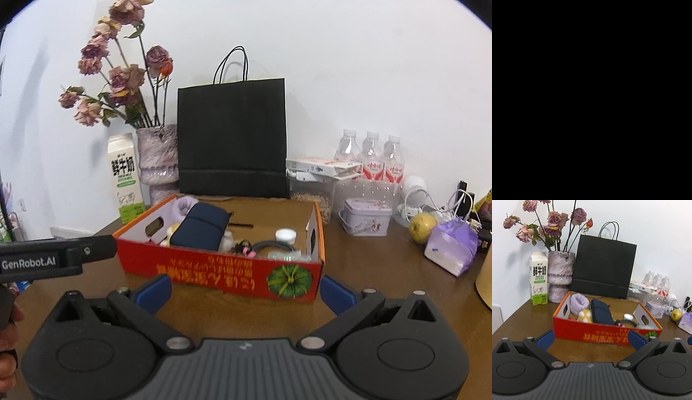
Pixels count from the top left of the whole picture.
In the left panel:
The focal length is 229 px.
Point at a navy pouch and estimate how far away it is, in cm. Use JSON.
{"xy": [200, 231], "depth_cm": 35.2}
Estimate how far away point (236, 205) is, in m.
0.509
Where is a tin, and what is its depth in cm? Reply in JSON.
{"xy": [366, 217], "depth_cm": 45.0}
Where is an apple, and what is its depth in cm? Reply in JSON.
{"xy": [426, 228], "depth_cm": 38.1}
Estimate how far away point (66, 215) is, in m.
0.862
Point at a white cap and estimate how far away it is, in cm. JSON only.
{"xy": [285, 235], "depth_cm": 44.7}
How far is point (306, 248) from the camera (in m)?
0.424
